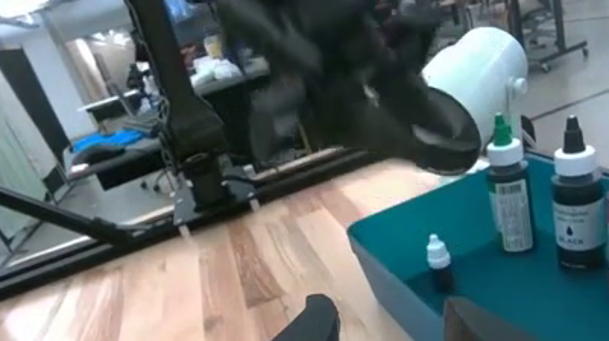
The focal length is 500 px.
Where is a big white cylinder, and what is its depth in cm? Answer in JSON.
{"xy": [476, 68], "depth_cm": 51.1}
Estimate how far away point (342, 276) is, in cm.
48.5
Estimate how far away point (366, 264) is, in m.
0.399
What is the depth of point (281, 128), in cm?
31.1
